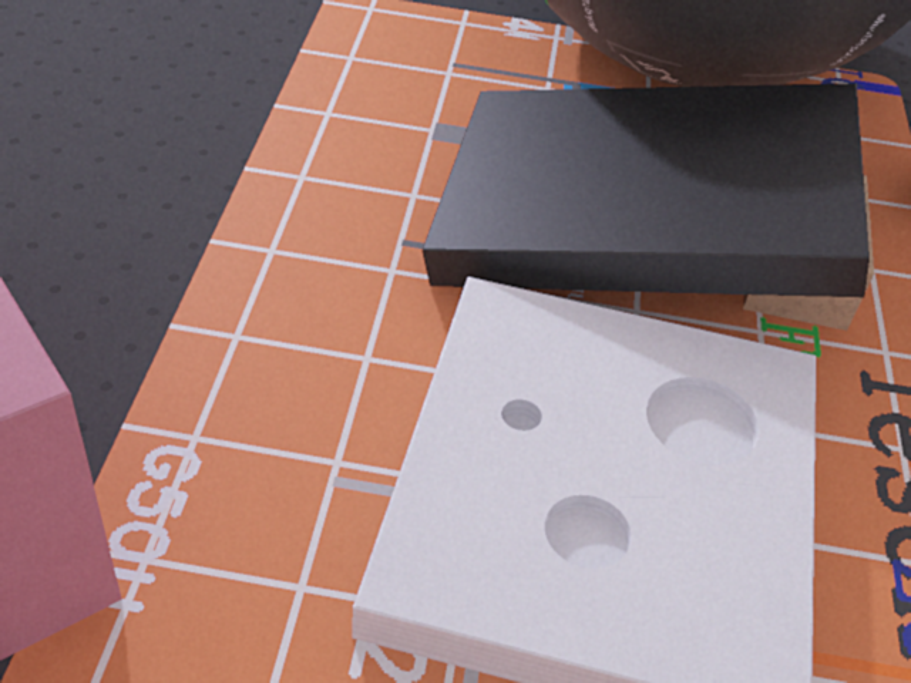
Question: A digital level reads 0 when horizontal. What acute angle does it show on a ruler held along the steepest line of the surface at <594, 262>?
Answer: 90 deg

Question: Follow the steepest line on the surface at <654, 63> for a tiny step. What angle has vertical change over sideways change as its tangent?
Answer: 48 deg

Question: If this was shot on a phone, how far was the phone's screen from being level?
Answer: 44 deg

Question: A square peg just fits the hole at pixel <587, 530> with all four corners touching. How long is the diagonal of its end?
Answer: 2.0 centimeters

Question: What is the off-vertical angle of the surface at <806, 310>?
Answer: 0 deg

